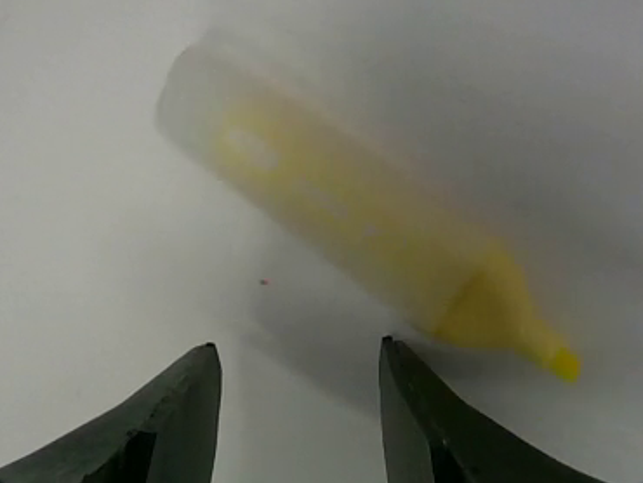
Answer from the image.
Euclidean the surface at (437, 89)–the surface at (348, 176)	26 mm
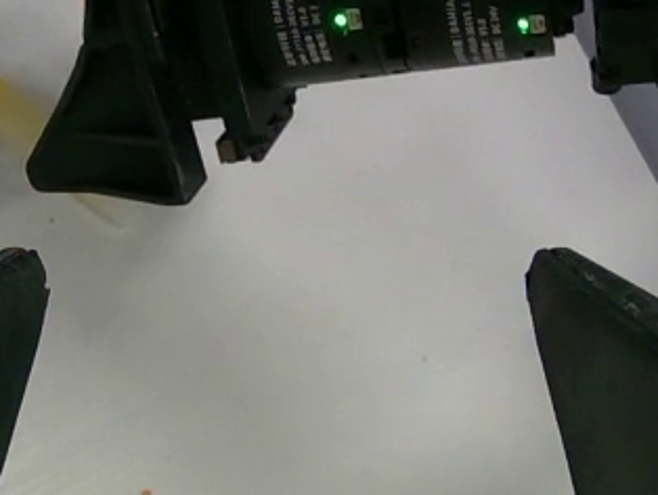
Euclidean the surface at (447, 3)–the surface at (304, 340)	204 mm
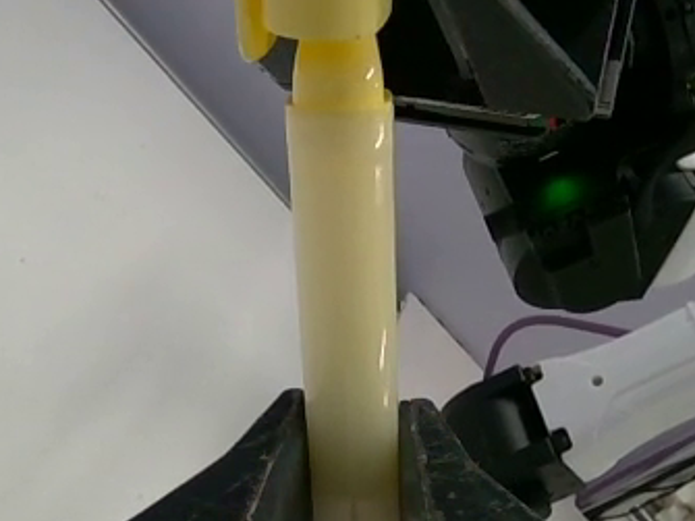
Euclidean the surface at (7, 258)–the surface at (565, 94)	366 mm
